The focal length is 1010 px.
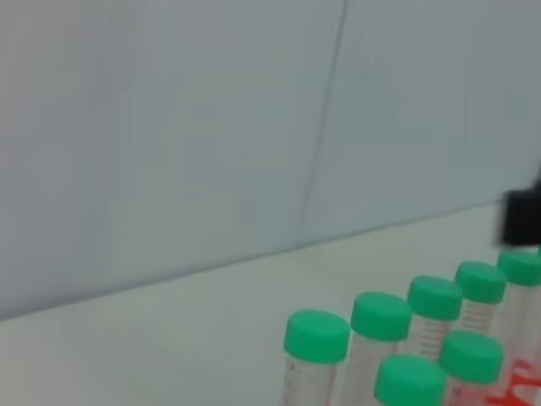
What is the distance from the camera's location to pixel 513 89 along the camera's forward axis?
89.5 cm

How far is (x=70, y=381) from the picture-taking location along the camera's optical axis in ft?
1.62

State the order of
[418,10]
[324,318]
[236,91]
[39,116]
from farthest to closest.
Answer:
1. [418,10]
2. [236,91]
3. [39,116]
4. [324,318]

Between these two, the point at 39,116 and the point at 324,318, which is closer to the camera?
the point at 324,318

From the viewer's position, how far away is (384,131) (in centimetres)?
76.7

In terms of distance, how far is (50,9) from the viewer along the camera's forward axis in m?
0.51

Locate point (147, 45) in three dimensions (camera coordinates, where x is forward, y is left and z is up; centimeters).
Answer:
(56.6, 6.7, 8.5)

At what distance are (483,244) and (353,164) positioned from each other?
156 mm

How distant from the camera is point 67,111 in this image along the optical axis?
0.54 metres

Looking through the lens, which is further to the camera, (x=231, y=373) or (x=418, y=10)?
(x=418, y=10)

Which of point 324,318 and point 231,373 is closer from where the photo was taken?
point 324,318

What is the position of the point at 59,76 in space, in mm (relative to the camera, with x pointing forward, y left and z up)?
(530, 108, 65)

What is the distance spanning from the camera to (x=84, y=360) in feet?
1.71

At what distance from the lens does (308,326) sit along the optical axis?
318mm

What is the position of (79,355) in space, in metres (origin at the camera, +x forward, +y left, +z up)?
(0.523, 0.099, -0.079)

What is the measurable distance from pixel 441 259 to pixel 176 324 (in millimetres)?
275

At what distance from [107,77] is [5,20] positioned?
0.233 feet

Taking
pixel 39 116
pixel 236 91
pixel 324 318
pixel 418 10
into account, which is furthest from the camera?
pixel 418 10

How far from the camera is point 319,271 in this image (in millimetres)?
706

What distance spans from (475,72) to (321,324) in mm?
556

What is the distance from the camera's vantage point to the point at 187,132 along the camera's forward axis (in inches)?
24.10

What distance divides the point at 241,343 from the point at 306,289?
0.349 feet
